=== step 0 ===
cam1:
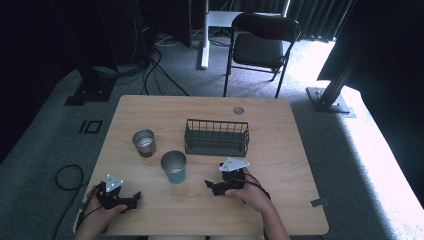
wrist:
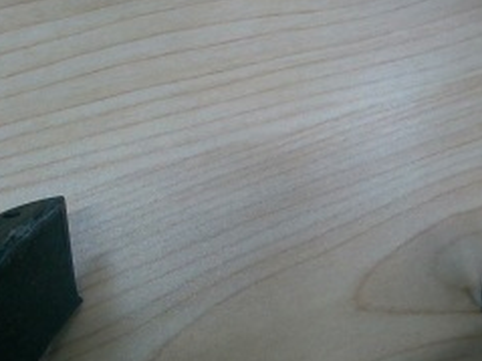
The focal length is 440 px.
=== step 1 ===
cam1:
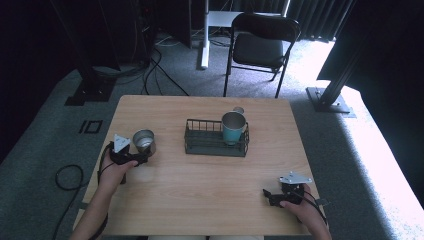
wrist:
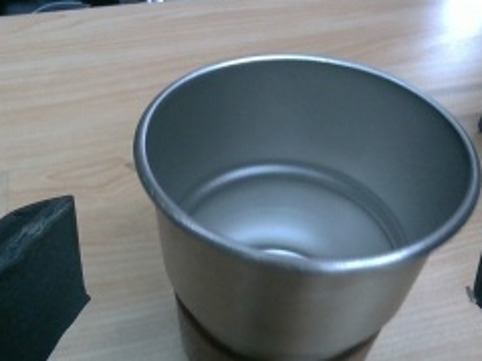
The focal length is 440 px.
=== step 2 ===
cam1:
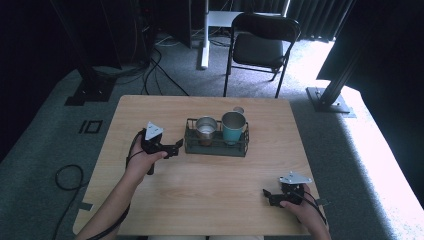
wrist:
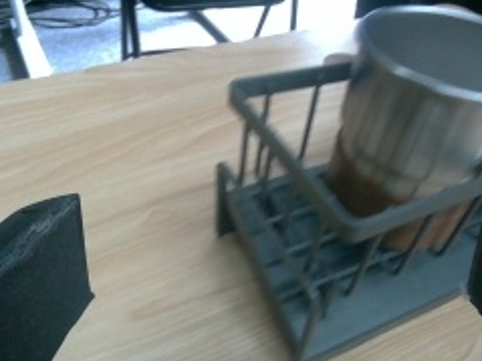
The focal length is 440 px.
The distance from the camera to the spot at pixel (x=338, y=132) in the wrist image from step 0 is 4.6 inches.
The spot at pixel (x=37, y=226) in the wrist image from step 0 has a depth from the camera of 2.9 inches.
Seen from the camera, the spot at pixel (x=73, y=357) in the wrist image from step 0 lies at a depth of 3.5 inches.
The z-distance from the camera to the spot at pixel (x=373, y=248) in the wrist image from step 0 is 4.0 inches.
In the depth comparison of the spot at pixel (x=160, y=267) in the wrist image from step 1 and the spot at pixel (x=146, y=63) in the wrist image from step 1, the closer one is the spot at pixel (x=160, y=267) in the wrist image from step 1.
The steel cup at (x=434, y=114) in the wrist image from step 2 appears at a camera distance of 5.9 inches.
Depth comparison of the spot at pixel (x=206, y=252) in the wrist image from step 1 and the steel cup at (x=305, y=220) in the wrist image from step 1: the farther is the steel cup at (x=305, y=220) in the wrist image from step 1.
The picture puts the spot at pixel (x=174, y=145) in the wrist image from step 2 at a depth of 12.5 inches.
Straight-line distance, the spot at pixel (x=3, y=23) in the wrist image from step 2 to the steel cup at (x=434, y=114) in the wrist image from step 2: 76.1 inches.
